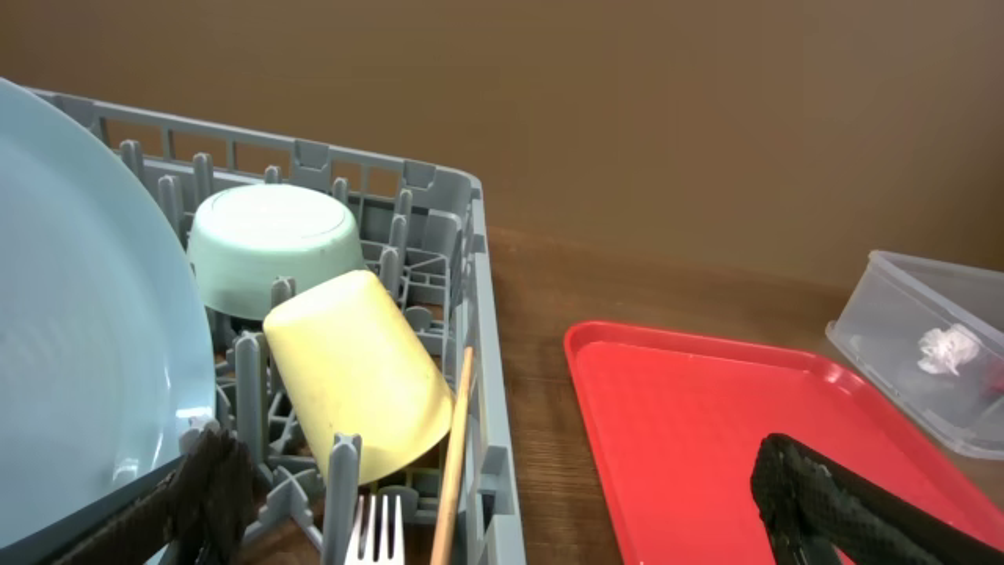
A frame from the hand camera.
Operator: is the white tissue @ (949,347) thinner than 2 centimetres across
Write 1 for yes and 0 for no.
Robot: 0
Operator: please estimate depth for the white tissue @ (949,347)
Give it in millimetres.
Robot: About 439 millimetres from the camera.
